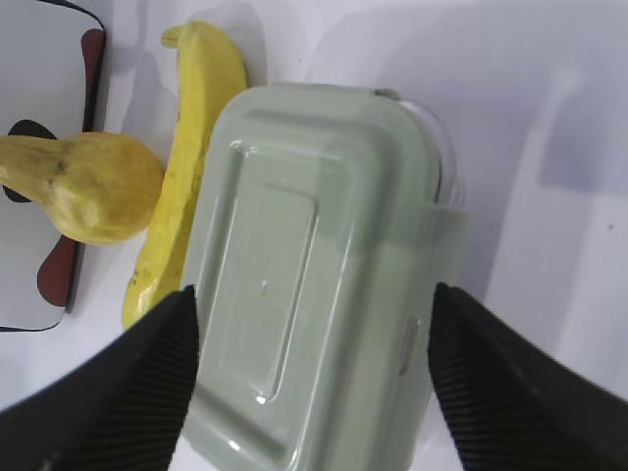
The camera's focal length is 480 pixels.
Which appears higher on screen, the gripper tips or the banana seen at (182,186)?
The banana seen at (182,186)
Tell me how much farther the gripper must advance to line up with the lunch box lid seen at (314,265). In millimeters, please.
About 38mm
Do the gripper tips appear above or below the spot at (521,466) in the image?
Above
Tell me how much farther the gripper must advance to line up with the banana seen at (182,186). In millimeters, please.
About 132mm
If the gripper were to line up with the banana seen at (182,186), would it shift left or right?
Left
